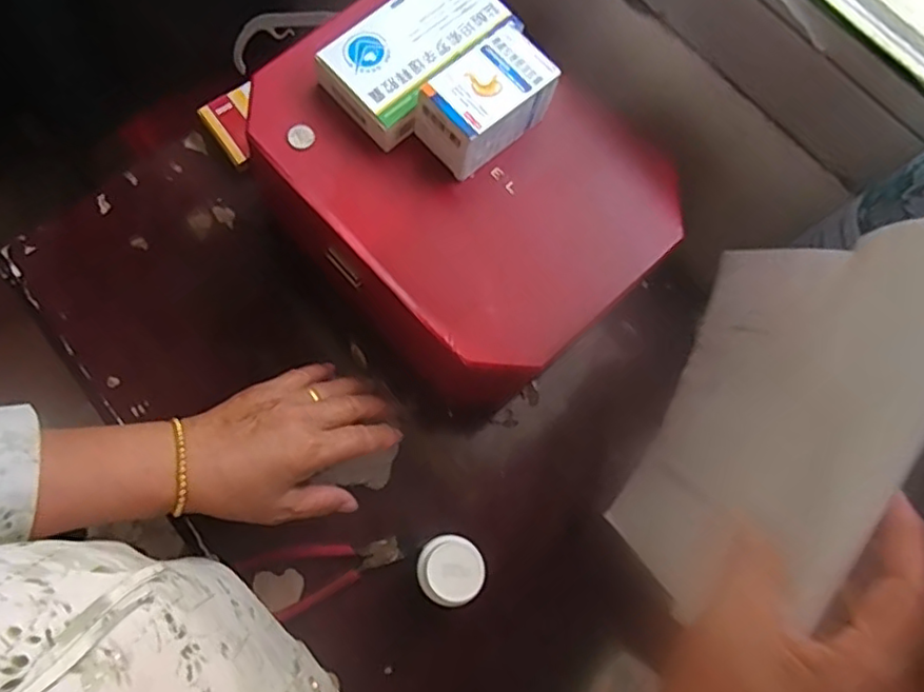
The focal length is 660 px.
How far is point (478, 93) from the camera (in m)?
0.42
